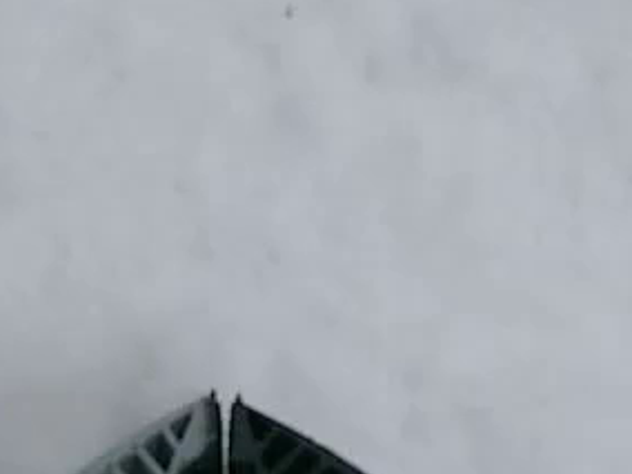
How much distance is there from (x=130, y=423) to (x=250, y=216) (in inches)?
1.50

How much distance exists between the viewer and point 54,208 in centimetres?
15.8

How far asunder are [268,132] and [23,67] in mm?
40

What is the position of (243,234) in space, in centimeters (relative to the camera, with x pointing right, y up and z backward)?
(-1.2, 0.0, -15.9)

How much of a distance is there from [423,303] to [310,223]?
0.87 inches

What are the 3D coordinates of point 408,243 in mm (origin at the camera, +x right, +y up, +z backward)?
(15, -1, -161)

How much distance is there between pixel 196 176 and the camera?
0.159 m

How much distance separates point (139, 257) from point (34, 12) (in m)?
0.042

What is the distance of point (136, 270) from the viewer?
15.9 centimetres

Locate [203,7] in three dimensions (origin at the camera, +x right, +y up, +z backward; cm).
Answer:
(-1.8, 3.6, -15.9)

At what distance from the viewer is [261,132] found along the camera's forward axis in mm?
160

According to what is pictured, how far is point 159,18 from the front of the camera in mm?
159

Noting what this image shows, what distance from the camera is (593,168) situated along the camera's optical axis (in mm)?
162

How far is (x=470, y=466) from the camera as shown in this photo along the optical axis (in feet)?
0.530

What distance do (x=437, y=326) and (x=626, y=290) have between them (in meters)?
0.031

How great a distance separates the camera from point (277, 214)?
16.0 cm

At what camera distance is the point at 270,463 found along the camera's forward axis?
0.121 metres

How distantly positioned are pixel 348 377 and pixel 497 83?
5.3 centimetres
